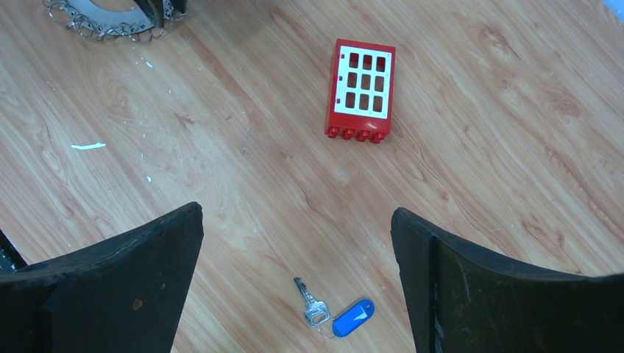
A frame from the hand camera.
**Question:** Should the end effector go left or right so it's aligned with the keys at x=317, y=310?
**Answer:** right

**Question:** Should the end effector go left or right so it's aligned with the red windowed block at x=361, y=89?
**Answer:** right

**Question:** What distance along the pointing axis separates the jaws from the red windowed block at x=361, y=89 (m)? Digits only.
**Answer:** 0.19

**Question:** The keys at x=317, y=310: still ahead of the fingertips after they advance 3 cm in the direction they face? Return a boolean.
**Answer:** false

